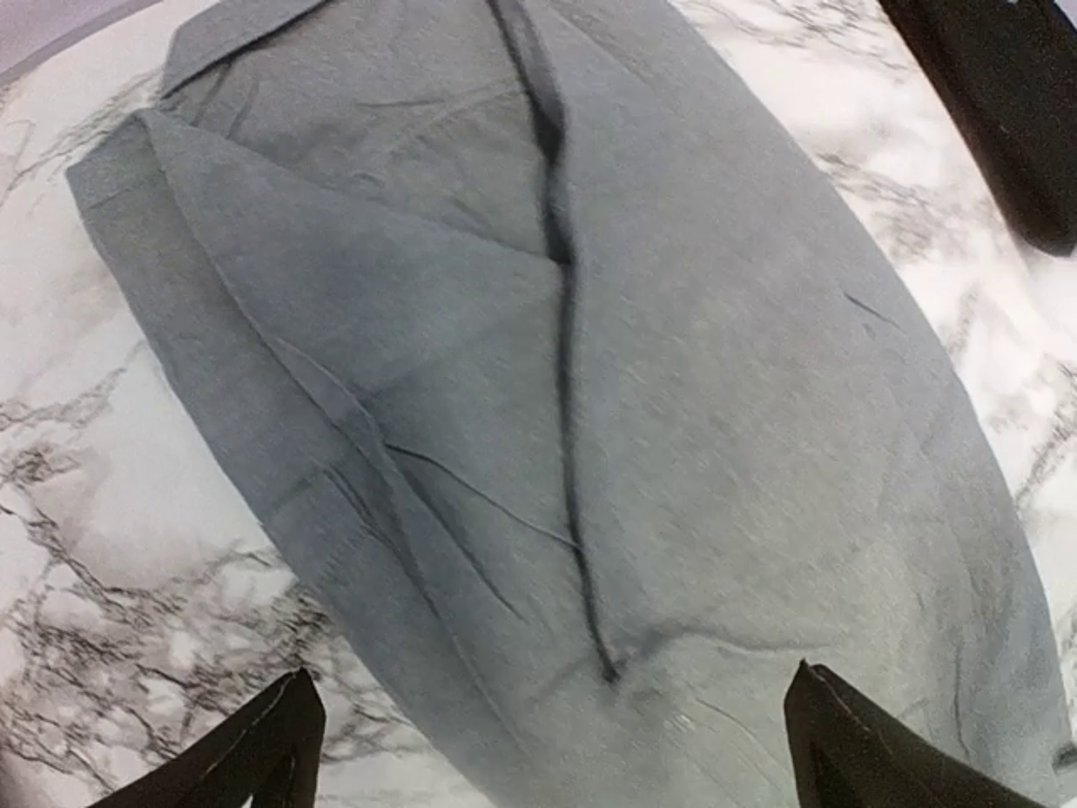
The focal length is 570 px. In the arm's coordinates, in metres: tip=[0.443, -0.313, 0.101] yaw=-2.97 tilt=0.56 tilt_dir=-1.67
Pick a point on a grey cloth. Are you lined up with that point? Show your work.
Grey cloth: pixel (559, 374)
Going straight down, the gripper lands at: (508, 603)
Offset right in the picture ~ 0.018 m
Offset up in the picture ~ 0.078 m
Picture right, in the arm's axes = (cos(yaw), sin(yaw)) = (cos(-2.97), sin(-2.97)) = (-0.985, -0.171)
Picture up, in the arm's axes = (-sin(yaw), cos(yaw)) = (0.171, -0.985)
Move = offset right * picture right + offset up * picture up = 0.018 * (-0.985, -0.171) + 0.078 * (0.171, -0.985) = (-0.004, -0.080) m
New position = tip + move = (0.443, -0.313) + (-0.004, -0.080) = (0.439, -0.393) m
Distance to move = sqrt((-0.004)**2 + (-0.080)**2) = 0.080 m
Lined up (within 0.02 m)? 0.080 >= 0.02, so no
